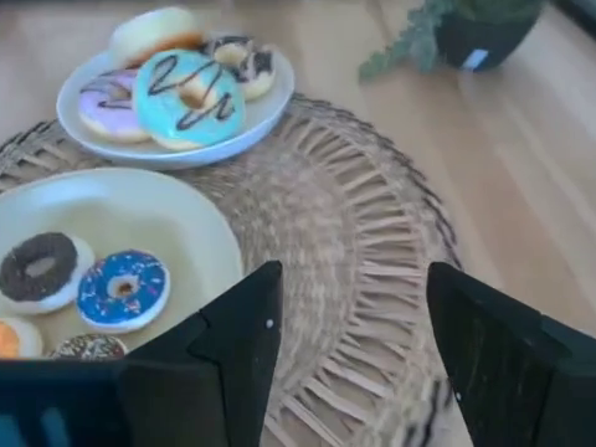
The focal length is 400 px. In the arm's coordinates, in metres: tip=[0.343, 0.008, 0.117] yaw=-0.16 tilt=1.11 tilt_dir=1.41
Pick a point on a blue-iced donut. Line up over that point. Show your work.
Blue-iced donut: at (124, 284)
Going straight down, the gripper lands at: (334, 429)
Offset right in the image ≈ -0.114 m
Offset up in the image ≈ 0.064 m
Image right, in the arm's axes = (cos(yaw), sin(yaw)) = (cos(-0.16), sin(-0.16)) = (0.987, -0.159)
Image up, in the arm's axes = (-sin(yaw), cos(yaw)) = (0.159, 0.987)
Move = offset right × image right + offset up × image up = -0.114 × (0.987, -0.159) + 0.064 × (0.159, 0.987) = (-0.102, 0.081) m
New position = tip + move = (0.343, 0.008) + (-0.102, 0.081) = (0.241, 0.089) m
Length of the move = √((-0.102)² + 0.081²) = 0.130 m
Lined up to begin with (within 0.02 m)? 0.130 ≥ 0.02, so no
